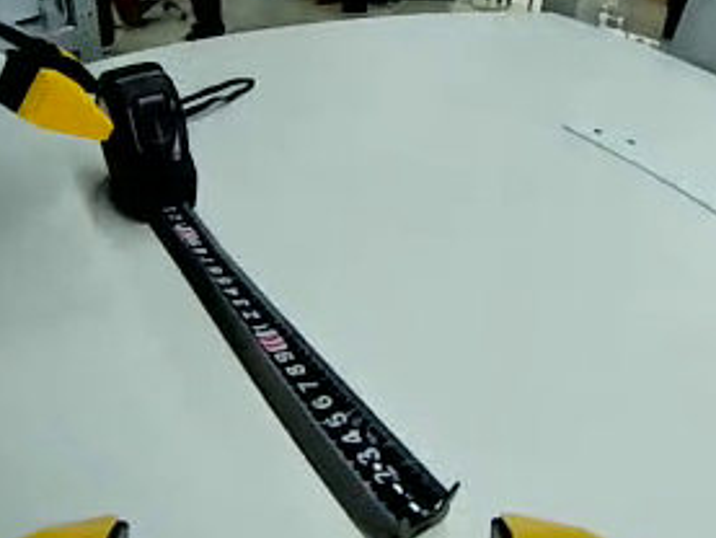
[INFO] depth of the surface at (236, 102) (inches): 18.7
[INFO] depth of the surface at (557, 389) (inches): 9.0
[INFO] depth of the surface at (484, 428) (inches): 8.3
[INFO] depth of the surface at (301, 389) (inches): 8.2
